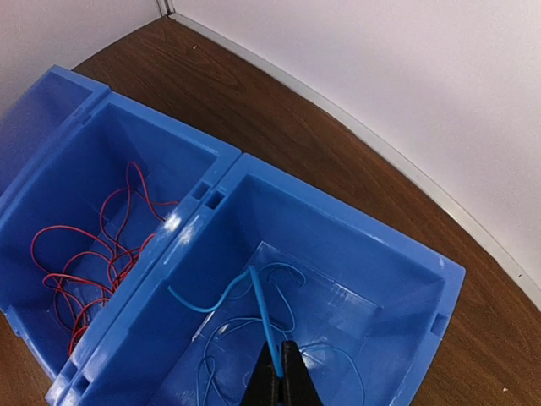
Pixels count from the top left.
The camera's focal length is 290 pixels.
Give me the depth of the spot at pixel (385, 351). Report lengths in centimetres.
15.7 cm.
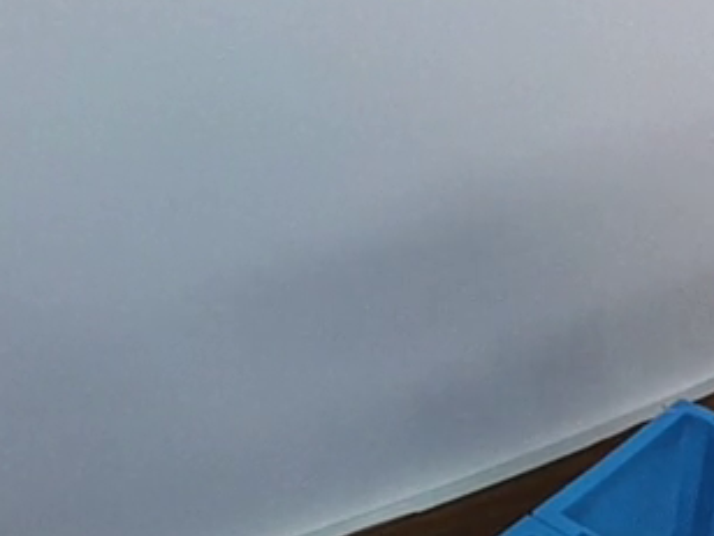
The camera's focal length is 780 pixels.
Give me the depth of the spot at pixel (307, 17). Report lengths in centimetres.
47.3 cm.
